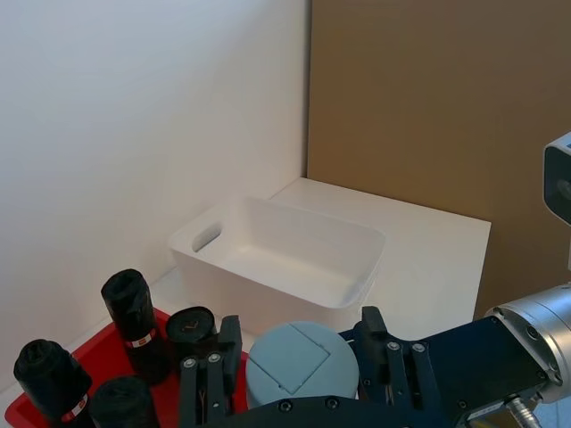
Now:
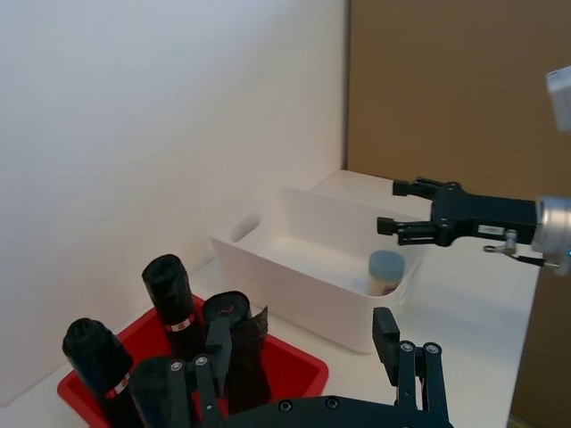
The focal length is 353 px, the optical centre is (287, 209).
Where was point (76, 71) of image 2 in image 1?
[29, 79]
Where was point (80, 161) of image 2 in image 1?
[33, 172]
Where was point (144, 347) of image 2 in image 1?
[101, 364]
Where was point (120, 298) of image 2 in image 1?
[75, 313]
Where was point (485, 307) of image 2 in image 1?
[435, 311]
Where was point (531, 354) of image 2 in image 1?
hidden
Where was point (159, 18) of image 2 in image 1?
[119, 26]
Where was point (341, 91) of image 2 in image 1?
[301, 102]
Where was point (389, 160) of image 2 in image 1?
[347, 169]
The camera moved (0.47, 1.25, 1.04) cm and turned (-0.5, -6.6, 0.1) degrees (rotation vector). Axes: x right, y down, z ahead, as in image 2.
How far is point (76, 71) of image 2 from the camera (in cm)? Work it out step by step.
Same point in image 1: (29, 79)
Lens distortion: small
Corrected for the turn = (29, 79) rotated by (0.5, 6.6, -0.1) degrees = (86, 85)
Shift in y = 85 - 71 = 14 px
Pixels from centre = 85 - 209 = -124 px
Depth = (focal length * move down - pixels from centre * move ahead) / shift = (353 * 1.25 - (-124) * 1.04) / 14 = (441.25 - (-128.96)) / 14 = 570.21 / 14 = 40.7 cm
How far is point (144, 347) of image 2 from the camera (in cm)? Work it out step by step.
Same point in image 1: (101, 364)
Lens distortion: small
Corrected for the turn = (101, 364) rotated by (0.5, 6.6, -0.1) degrees = (151, 353)
Shift in x = 151 - 144 = 7 px, too small to triangulate
Estimated depth ≈ 44.1 cm
